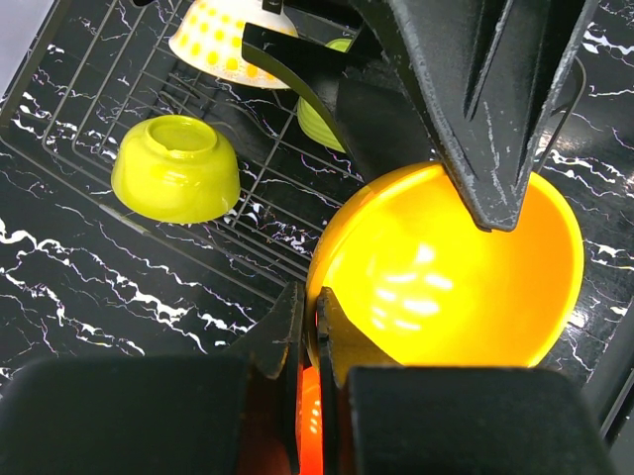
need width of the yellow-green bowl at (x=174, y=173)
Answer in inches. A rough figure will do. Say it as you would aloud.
Four inches.
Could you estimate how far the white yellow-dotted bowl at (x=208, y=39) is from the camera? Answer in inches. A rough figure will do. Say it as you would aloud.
Twelve inches.
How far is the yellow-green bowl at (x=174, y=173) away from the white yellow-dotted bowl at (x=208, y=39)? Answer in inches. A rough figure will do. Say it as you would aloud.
Four inches.
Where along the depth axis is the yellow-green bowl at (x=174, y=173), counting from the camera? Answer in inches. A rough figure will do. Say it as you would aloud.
Twelve inches.
